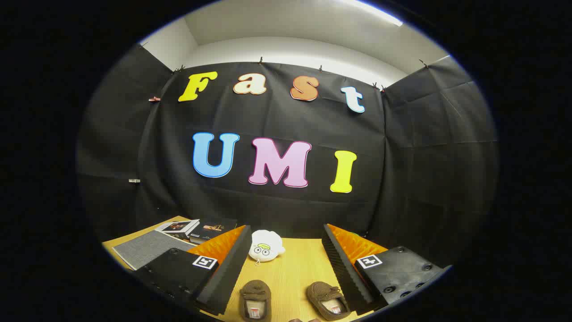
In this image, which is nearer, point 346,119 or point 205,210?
point 205,210

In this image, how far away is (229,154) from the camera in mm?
844

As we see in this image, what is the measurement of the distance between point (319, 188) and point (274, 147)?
398mm

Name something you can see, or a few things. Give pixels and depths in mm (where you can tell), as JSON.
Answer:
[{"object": "wooden table", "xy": [295, 273], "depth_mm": 408}, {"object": "grey mat", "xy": [145, 247]}, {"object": "white plush toy", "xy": [265, 245], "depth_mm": 489}]

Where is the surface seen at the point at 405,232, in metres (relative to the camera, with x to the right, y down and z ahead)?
(0.782, 0.510, 0.659)

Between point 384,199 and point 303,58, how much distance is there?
4.875 feet

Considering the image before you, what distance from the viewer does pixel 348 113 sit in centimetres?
94.8

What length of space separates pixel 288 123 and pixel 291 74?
48.6 centimetres

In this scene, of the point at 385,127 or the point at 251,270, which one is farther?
the point at 385,127

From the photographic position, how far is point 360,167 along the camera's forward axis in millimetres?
941

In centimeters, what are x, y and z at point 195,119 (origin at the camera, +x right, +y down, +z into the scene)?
(-66.0, -37.7, 81.9)

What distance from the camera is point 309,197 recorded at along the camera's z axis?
0.890 m

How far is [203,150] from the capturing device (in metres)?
0.826

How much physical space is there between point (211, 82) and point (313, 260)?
144.3cm

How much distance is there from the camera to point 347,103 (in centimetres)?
95.0

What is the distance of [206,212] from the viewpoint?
0.808m

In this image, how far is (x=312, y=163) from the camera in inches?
35.41

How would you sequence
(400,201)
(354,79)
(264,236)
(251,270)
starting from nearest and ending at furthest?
1. (251,270)
2. (264,236)
3. (400,201)
4. (354,79)
